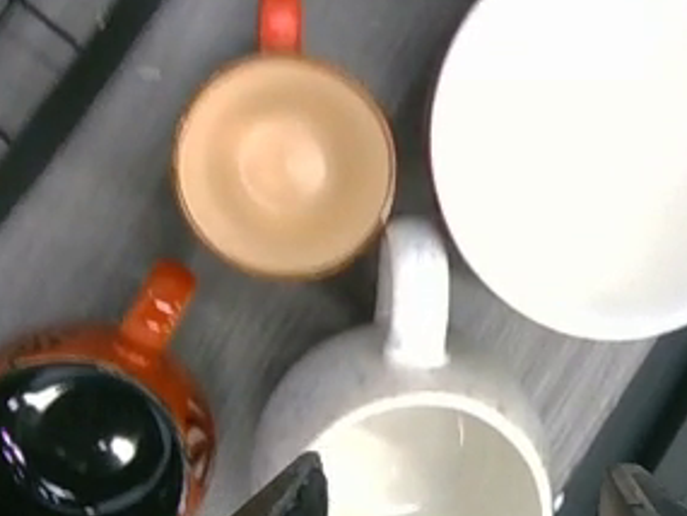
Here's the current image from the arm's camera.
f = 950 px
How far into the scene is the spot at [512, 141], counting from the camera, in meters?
About 0.267 meters
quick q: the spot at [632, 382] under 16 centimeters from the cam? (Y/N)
N
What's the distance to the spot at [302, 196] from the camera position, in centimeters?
About 28.9 centimeters
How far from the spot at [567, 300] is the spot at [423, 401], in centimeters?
About 5.1 centimeters
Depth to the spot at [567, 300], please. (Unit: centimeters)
About 26.7 centimeters
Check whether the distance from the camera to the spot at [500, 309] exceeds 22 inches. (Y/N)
N
